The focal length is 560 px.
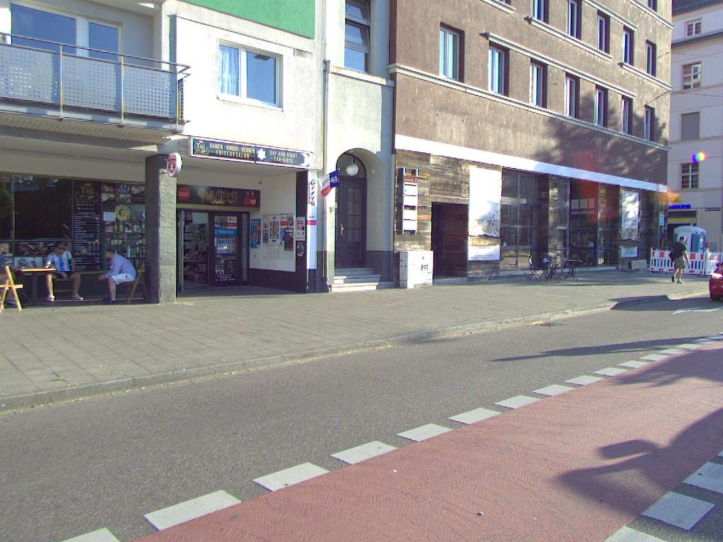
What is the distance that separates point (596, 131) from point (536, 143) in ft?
15.9

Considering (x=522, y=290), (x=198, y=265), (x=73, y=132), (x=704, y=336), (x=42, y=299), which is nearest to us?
(x=704, y=336)

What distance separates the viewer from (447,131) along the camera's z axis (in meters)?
17.8

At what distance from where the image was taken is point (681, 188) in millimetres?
40809

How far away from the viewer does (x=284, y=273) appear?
15330 millimetres

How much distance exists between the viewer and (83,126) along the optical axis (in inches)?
402

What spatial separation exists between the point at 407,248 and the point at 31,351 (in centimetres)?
1097

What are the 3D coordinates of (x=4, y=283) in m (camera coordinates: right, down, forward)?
(-6.65, 0.23, 10.20)

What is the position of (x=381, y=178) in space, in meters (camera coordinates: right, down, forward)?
(0.56, -2.62, 16.36)

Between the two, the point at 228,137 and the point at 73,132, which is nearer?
the point at 73,132

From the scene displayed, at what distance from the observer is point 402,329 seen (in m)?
9.41

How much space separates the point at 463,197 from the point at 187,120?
31.5 ft

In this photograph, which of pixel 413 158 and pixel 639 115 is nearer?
pixel 413 158

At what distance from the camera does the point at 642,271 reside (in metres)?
25.5

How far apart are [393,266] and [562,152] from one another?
1032 centimetres

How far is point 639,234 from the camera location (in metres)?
27.7

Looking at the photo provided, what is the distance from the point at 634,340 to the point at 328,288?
7686 millimetres

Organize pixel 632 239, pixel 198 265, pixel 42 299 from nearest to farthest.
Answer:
pixel 42 299
pixel 198 265
pixel 632 239

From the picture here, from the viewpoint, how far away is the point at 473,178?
1875 centimetres

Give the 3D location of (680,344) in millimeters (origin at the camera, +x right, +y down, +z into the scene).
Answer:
(4860, 1065, 8864)

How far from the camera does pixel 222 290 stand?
14.5 meters

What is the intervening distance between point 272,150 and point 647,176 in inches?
868

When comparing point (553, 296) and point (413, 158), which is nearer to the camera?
point (553, 296)
